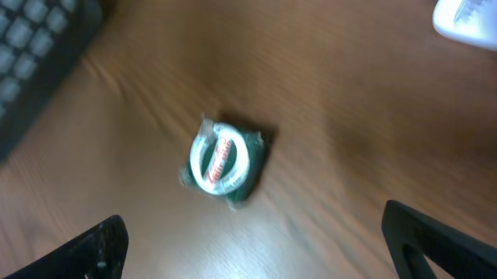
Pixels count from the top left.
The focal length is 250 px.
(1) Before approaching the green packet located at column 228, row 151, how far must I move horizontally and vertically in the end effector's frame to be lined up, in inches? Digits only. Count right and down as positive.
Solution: -0.6, 1.1
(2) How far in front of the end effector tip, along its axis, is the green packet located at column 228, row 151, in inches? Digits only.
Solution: 4.7
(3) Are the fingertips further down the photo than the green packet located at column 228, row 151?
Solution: yes
